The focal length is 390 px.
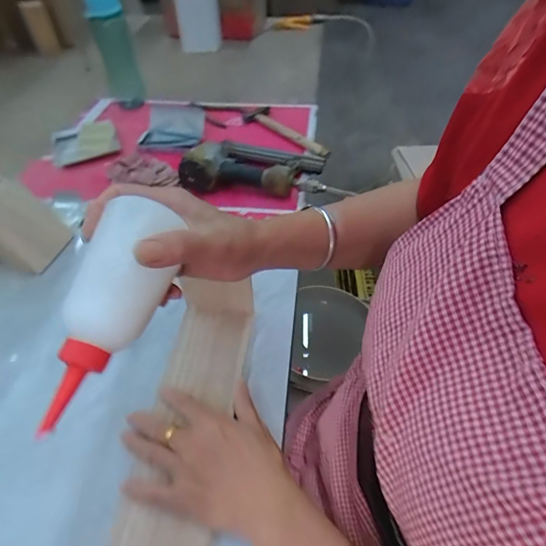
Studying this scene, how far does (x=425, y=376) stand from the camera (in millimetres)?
219

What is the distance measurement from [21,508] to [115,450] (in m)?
0.089

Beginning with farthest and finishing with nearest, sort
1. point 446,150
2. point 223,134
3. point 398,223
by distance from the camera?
point 223,134 → point 398,223 → point 446,150

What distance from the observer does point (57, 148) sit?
0.821 m

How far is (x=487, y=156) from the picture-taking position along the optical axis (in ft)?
0.854

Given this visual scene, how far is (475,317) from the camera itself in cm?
20.8

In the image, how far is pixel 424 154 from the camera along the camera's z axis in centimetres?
86.5

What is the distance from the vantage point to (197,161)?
65.9 cm

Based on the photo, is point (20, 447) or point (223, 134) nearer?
point (20, 447)

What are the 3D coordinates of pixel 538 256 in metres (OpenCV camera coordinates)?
(0.128, -0.008, 0.186)

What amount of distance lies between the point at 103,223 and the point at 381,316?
0.203 metres

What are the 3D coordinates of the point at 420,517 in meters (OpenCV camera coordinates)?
(0.076, 0.125, 0.198)

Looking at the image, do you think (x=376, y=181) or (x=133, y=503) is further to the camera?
(x=376, y=181)

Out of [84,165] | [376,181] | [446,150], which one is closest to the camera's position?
[446,150]

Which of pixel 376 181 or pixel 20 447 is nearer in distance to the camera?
pixel 20 447

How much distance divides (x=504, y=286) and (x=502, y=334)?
24 mm

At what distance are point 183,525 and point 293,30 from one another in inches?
56.22

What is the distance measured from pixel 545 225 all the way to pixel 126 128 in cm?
84.2

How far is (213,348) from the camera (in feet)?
1.530

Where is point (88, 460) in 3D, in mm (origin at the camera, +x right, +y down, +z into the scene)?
(-181, 184, 379)

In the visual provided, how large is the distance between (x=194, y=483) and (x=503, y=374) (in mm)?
266

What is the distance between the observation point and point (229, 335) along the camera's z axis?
47.8 centimetres

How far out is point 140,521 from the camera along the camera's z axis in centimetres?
33.1
